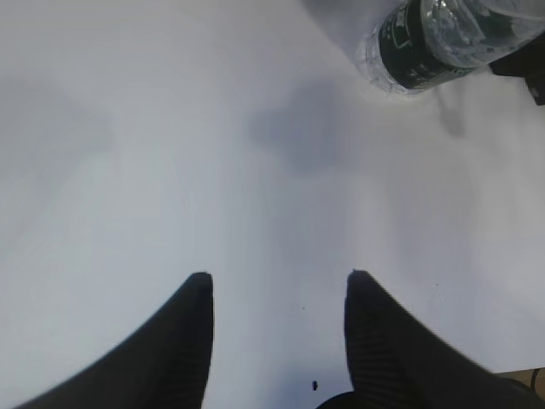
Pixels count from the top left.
Can you tell how far the bottle at 427,35 is from the camera (mm)? Answer in a sentence.
=> Measured from the camera, the bottle at 427,35 is 226 mm away.
Which is the closer of the two, the spot at 363,315 or the spot at 292,334? Answer in a sentence.
=> Of the spot at 363,315 and the spot at 292,334, the lower depth value goes to the spot at 363,315.
depth check: the spot at 17,48 vs the spot at 408,168, which is farther
Answer in a sentence.
=> Depth comparison of the spot at 17,48 and the spot at 408,168: the farther is the spot at 408,168.
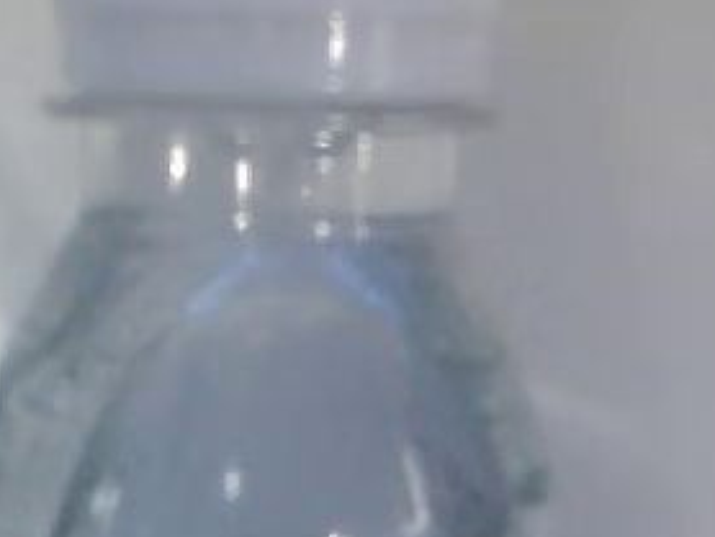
Can you tell how far the spot at 677,6 is from the camera (mm)? Answer in a sentence.
=> Measured from the camera, the spot at 677,6 is 228 mm away.
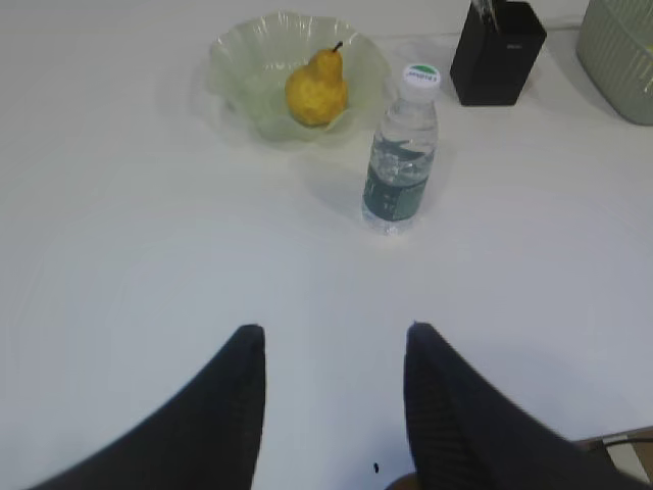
Can you tell how far the pale-green ruffled plate at 237,53 is from the camera (mm)? Answer in a sentence.
=> Measured from the camera, the pale-green ruffled plate at 237,53 is 602 mm away.
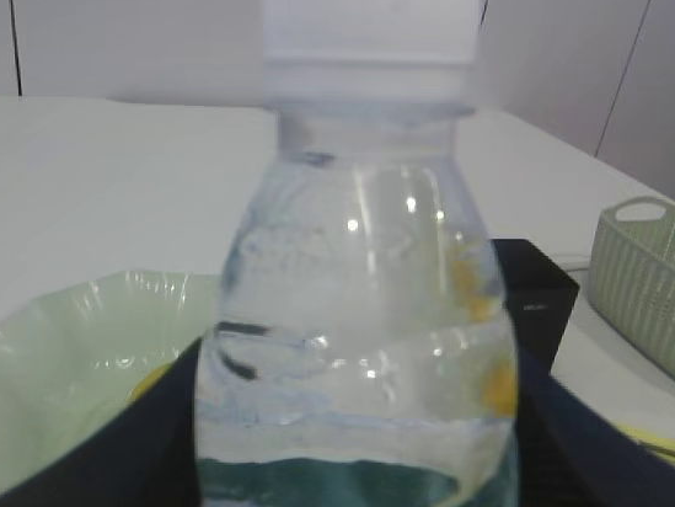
Can you tell how far the spot at 204,169 is from the camera (mm)? Answer in a sentence.
=> Measured from the camera, the spot at 204,169 is 773 mm away.
